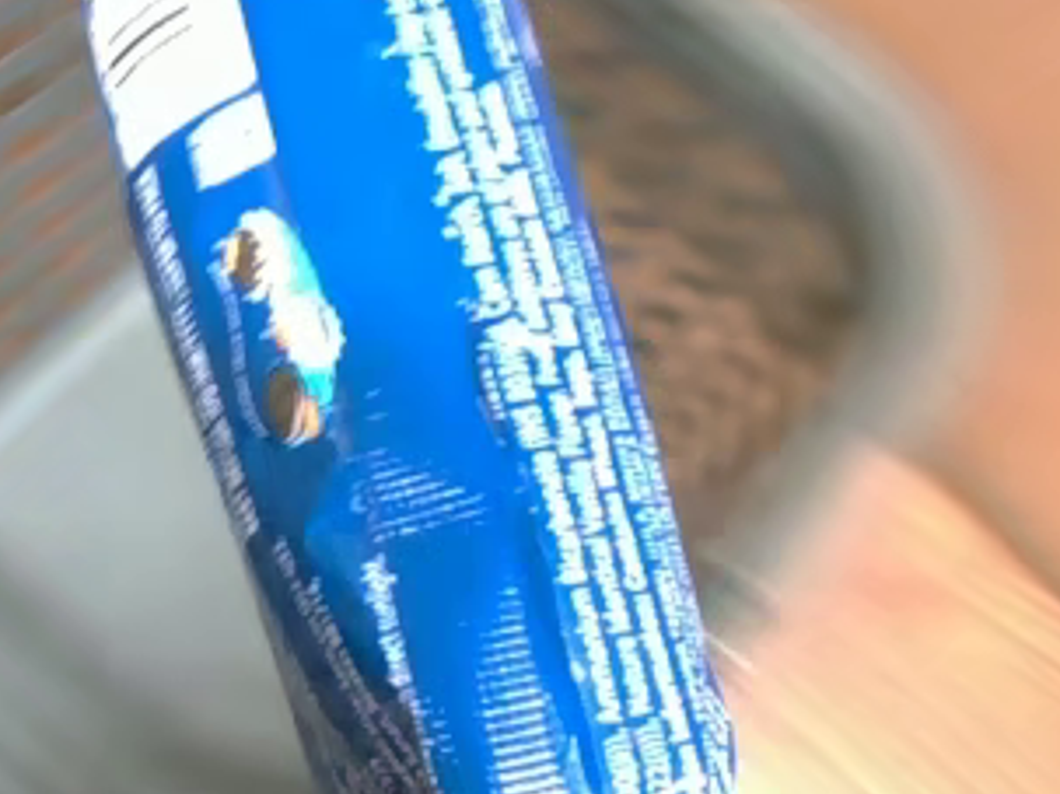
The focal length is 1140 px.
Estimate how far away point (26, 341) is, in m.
0.479
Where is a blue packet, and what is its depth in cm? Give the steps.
Position in the image: (358, 208)
Endpoints: (245, 552), (647, 432)
Apparent span = sqrt((647 - 245)^2 + (552 - 432)^2) = 420 px
Real span ≈ 3.5 cm
Depth = focal length * real span / apparent span = 1140 * 3.5 / 420 = 9.5 cm
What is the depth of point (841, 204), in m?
0.341
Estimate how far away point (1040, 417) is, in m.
0.570
